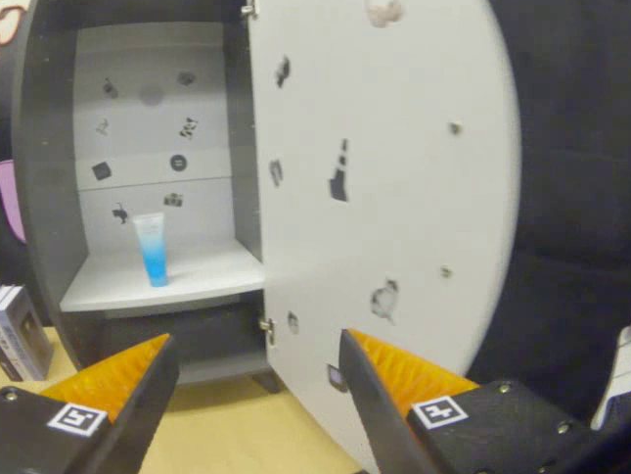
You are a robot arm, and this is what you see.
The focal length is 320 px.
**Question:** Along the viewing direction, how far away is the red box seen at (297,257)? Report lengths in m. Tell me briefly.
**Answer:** I don't see any red box in this image.

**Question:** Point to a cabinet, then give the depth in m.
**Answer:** (145,142), 0.589 m

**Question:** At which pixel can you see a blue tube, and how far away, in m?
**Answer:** (152,248), 0.428 m

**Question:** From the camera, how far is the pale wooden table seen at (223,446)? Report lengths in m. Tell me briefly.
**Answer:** It's about 0.446 m away.

